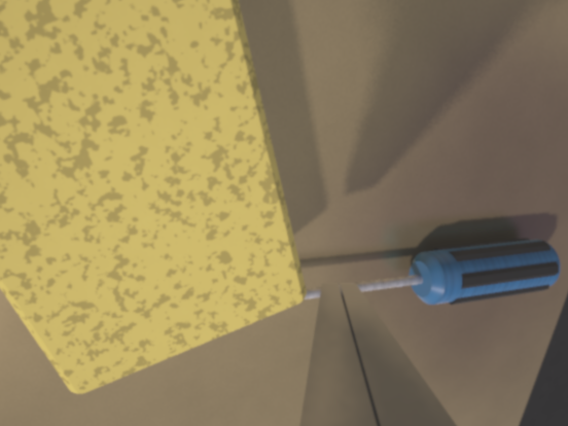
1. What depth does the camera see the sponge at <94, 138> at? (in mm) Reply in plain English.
The sponge at <94, 138> has a depth from the camera of 99 mm.
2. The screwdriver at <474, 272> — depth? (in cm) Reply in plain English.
The screwdriver at <474, 272> has a depth from the camera of 17.9 cm.
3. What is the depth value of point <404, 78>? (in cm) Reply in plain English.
From where the picture was taken, point <404, 78> is about 15.3 cm away.
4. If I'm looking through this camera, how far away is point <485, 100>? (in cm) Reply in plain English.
In this image, the depth of point <485, 100> is roughly 16.8 cm.
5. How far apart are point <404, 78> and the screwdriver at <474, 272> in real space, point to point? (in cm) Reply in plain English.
From point <404, 78> to the screwdriver at <474, 272> it is 7.2 cm.
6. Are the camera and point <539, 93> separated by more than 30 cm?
No.
